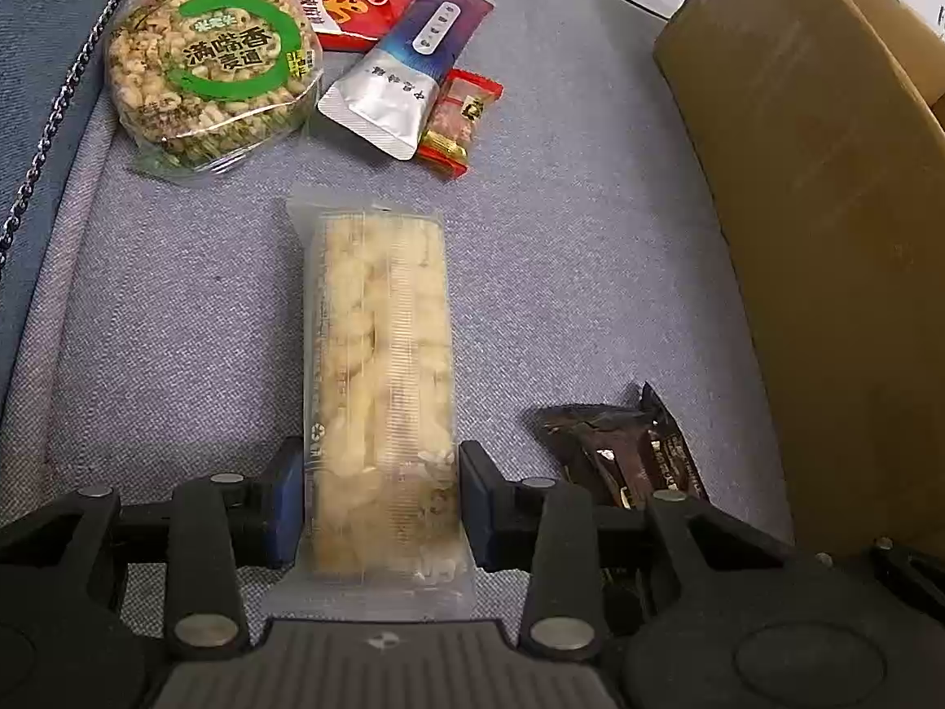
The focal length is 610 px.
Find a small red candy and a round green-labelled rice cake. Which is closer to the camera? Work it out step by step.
Small red candy: at (460, 123), depth ≈ 23.8 cm
Round green-labelled rice cake: at (214, 78), depth ≈ 20.2 cm
Compare the depths: 20.2 < 23.8
Closer to the camera: round green-labelled rice cake
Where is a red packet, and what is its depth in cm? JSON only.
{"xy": [353, 9], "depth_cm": 26.9}
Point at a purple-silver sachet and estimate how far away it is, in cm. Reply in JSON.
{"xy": [410, 74], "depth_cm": 23.7}
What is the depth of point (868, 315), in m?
0.180
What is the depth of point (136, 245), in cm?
19.3
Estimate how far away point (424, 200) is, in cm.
22.9
